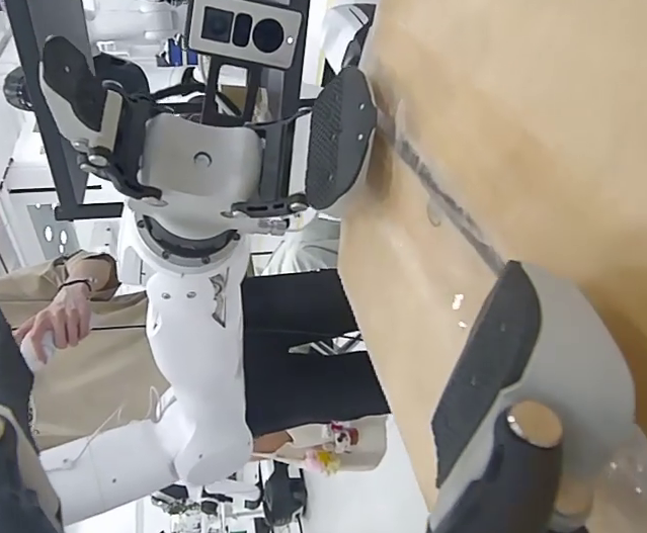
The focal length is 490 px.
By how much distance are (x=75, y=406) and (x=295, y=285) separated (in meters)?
0.466

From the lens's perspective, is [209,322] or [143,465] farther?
[143,465]

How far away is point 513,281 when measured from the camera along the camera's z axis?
3.92 inches

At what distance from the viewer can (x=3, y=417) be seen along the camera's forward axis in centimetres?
7.4

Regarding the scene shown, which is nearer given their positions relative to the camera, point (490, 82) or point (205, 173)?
point (490, 82)

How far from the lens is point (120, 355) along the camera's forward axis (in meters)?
0.895

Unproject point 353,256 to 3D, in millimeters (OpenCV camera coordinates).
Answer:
(16, -3, 280)

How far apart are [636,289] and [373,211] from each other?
0.486 feet

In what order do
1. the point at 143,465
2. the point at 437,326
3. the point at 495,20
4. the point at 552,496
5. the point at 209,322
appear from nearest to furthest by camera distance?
the point at 552,496
the point at 495,20
the point at 437,326
the point at 209,322
the point at 143,465

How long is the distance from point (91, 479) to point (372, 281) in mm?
479

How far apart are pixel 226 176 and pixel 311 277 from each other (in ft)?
2.612

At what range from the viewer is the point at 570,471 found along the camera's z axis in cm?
7.7

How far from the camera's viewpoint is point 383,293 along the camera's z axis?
9.64 inches

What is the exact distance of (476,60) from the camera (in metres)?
0.154

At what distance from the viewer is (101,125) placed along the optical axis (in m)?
0.189

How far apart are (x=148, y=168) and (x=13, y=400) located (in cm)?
15.2

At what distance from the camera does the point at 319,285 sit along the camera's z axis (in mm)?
1003

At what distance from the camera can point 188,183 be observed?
0.749ft

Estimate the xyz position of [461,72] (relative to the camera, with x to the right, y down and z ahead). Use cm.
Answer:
(4.5, -6.3, 16.3)

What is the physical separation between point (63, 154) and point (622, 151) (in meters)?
0.692

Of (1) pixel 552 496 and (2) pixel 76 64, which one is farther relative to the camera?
(2) pixel 76 64

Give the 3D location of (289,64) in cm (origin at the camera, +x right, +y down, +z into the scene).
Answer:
(-2.0, -11.3, 27.4)

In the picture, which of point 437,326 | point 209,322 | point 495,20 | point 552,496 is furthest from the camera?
point 209,322
